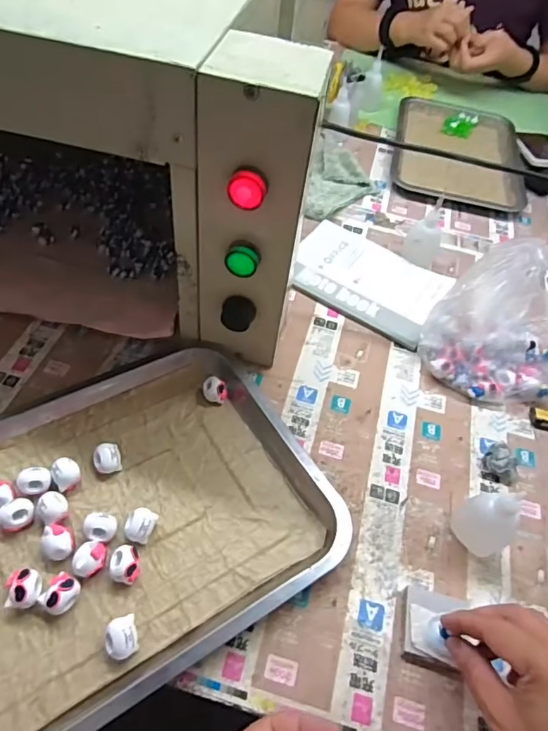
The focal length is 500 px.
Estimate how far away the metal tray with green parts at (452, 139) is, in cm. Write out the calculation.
Edges: (393, 153), (524, 180)
Real size: about 22.4 cm
Apparent size = sqrt((524 - 393)^2 + (180 - 153)^2) = 134 px
Depth = focal length * real size / apparent size = 500 * 22.4 / 134 = 83.6 cm
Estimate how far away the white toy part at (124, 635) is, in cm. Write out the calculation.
Edges: (122, 616), (122, 661)
Real size: about 3.2 cm
Apparent size = 661 - 616 = 45 px
Depth = focal length * real size / apparent size = 500 * 3.2 / 45 = 35.6 cm
